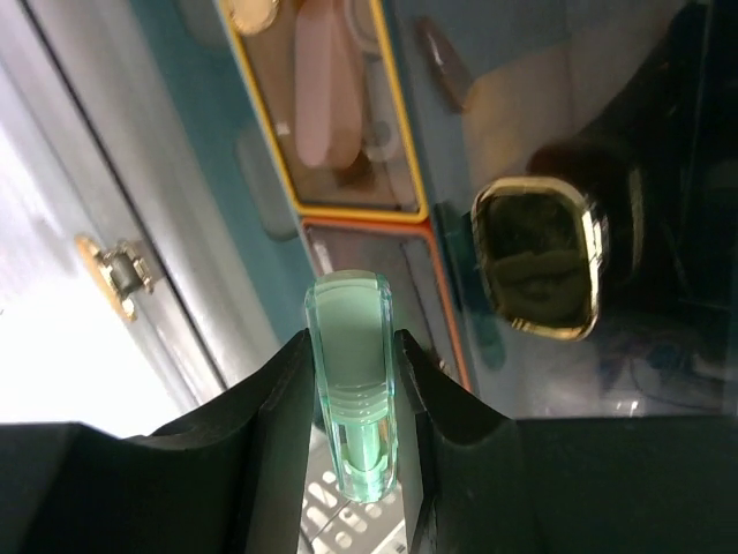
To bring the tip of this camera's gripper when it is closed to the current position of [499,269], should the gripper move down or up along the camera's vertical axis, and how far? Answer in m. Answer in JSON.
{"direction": "up", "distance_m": 0.022}

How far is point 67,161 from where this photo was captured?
0.657 ft

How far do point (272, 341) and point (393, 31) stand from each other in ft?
0.69

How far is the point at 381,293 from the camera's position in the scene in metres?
0.15

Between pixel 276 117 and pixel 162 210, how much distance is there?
10.0 centimetres

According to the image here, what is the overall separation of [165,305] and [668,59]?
9.14 inches

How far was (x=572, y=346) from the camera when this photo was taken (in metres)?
0.12

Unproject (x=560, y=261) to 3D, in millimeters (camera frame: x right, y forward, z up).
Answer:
(41, 98, 4)

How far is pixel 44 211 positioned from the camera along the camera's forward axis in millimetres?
198

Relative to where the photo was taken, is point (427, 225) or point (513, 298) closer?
point (513, 298)

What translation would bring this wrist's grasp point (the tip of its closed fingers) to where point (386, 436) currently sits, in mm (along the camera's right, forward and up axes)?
(11, 12, -36)

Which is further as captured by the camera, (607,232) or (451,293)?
(451,293)

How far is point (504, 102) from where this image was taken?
0.335 ft

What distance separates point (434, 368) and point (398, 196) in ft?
0.19

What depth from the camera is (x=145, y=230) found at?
8.92 inches

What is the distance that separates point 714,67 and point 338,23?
0.09 meters

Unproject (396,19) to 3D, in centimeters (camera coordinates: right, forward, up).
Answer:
(0.6, 11.0, 6.3)

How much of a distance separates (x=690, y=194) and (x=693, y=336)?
33mm

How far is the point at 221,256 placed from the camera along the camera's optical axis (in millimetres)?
256

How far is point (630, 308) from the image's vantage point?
10.6 cm

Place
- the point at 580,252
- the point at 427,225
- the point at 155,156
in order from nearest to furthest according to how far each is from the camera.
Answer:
the point at 580,252
the point at 427,225
the point at 155,156

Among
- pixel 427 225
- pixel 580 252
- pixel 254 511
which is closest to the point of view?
pixel 254 511

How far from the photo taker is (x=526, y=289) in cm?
10.8

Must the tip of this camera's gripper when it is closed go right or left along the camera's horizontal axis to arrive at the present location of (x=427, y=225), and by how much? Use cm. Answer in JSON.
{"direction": "right", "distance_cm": 2.2}

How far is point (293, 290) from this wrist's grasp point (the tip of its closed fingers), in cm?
14.6

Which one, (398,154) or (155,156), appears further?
(155,156)

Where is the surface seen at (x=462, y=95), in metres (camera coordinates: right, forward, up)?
(0.022, 0.108, 0.044)
